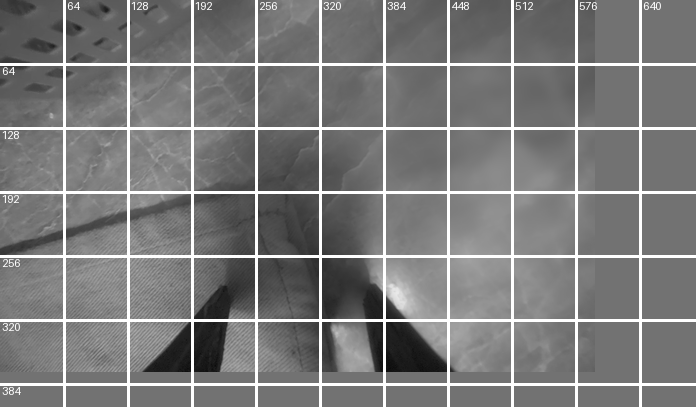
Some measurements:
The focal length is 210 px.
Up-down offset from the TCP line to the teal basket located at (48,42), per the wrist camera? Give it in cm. Up: 9.5 centimetres
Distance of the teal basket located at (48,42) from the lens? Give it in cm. 6.4 centimetres
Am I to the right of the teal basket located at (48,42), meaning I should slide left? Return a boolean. True
